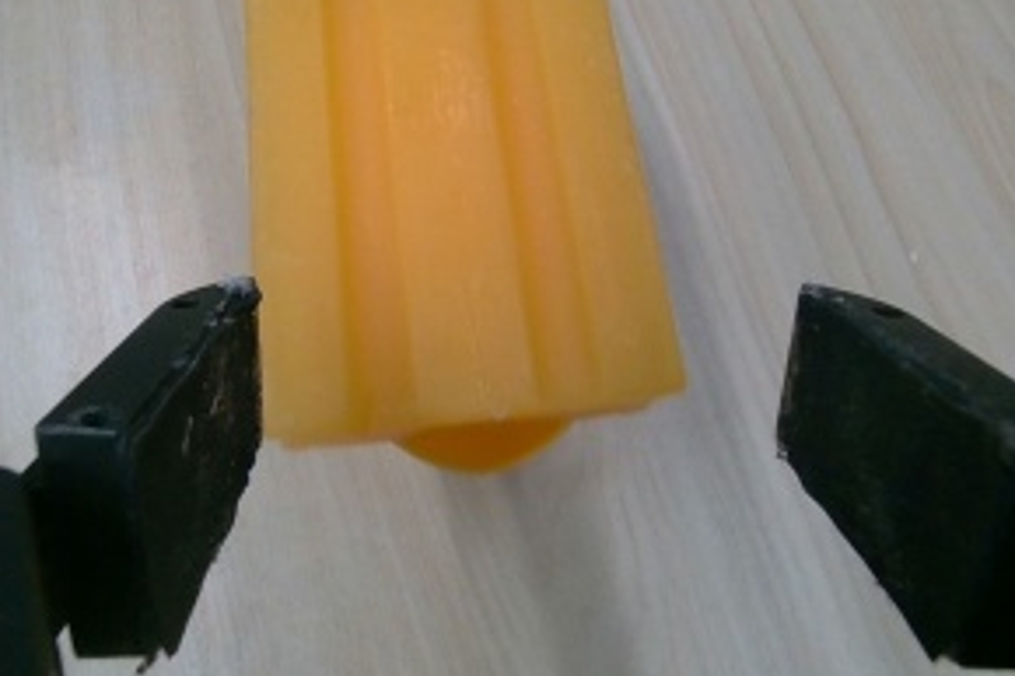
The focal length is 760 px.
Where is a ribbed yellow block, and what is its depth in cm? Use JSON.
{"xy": [456, 246], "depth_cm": 13.4}
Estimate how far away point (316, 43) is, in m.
0.148
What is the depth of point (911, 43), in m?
0.248
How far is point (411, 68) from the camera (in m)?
0.146
